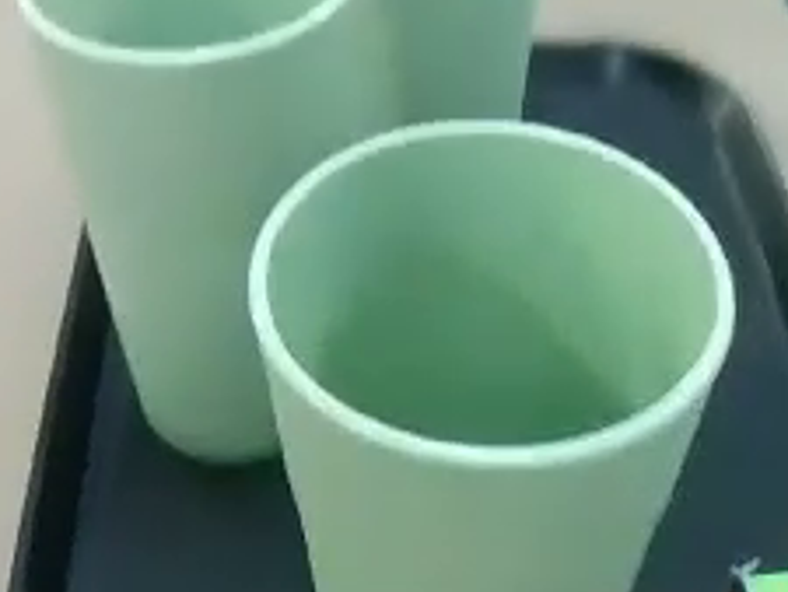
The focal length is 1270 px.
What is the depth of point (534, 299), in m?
0.274
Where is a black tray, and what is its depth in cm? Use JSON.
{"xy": [159, 565], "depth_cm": 35.6}
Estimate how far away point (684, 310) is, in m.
0.238
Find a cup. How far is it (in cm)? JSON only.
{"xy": [485, 296], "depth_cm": 27.6}
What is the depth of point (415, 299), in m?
0.275
